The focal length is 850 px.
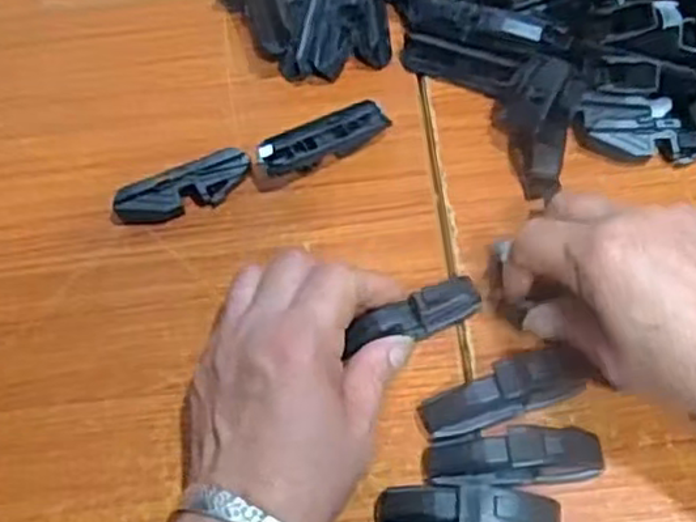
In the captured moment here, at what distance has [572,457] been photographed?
36.0 centimetres

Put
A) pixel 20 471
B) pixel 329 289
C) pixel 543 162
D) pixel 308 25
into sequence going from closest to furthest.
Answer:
pixel 329 289 < pixel 20 471 < pixel 543 162 < pixel 308 25

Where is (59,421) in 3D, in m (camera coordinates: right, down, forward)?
(-0.136, 0.076, 0.407)

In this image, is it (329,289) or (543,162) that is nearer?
(329,289)

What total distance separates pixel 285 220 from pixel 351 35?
0.396 ft

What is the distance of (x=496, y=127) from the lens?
47.0 cm

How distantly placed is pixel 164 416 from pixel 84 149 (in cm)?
18.2

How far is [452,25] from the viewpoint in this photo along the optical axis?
18.82 inches

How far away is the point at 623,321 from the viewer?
0.315 meters

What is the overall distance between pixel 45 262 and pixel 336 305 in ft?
0.618

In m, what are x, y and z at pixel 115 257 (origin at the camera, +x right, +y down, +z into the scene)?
(-0.122, -0.002, 0.454)

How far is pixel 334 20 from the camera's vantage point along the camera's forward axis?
492 mm

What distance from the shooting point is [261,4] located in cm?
50.0

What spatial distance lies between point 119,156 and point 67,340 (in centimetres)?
11.8

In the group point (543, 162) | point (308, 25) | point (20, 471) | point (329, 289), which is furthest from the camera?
point (308, 25)

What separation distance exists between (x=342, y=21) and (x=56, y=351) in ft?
0.787

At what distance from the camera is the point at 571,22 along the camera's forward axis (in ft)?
1.508

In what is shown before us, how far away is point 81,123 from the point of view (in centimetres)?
50.9

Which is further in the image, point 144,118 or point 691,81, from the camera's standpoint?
point 144,118

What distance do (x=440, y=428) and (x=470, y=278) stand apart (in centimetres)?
8.1

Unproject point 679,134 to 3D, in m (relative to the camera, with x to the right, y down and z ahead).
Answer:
(0.175, -0.067, 0.440)

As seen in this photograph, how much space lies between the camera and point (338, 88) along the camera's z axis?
1.639 ft

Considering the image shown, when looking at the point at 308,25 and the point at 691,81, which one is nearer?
the point at 691,81
